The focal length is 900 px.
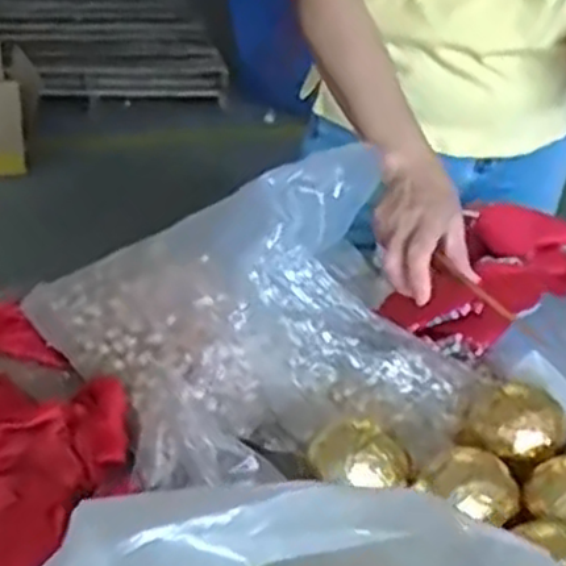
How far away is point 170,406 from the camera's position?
66.7 cm

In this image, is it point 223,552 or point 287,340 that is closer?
point 223,552

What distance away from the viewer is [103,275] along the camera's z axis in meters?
0.799

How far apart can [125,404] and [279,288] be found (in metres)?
0.154

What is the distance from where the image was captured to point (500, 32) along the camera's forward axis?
3.272ft

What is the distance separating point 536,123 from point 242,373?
1.788 ft

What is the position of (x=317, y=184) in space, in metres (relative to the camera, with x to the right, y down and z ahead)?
(0.031, -0.086, 0.808)

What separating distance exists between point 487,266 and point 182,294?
31.9 cm

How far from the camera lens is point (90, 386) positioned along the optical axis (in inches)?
28.04

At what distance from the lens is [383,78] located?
92.1 cm

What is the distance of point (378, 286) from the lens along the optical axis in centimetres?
97.9

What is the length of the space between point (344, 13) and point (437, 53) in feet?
0.396

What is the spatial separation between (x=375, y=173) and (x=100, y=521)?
1.867 ft

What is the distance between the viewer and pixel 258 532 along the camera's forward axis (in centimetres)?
32.3

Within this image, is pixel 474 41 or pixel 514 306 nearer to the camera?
pixel 514 306

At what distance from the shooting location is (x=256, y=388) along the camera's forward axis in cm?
71.1

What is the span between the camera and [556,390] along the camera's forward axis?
2.443 ft

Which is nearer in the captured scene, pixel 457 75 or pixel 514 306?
pixel 514 306

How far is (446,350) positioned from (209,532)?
49.4 cm

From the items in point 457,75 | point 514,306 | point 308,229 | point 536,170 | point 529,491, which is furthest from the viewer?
point 536,170

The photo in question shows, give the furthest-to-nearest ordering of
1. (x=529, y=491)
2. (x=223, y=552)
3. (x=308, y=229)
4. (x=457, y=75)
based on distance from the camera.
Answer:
1. (x=457, y=75)
2. (x=308, y=229)
3. (x=529, y=491)
4. (x=223, y=552)

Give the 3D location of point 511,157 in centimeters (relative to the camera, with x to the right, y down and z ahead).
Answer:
(27.1, -14.8, 109.2)

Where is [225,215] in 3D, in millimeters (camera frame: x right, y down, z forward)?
(-50, -58, 796)
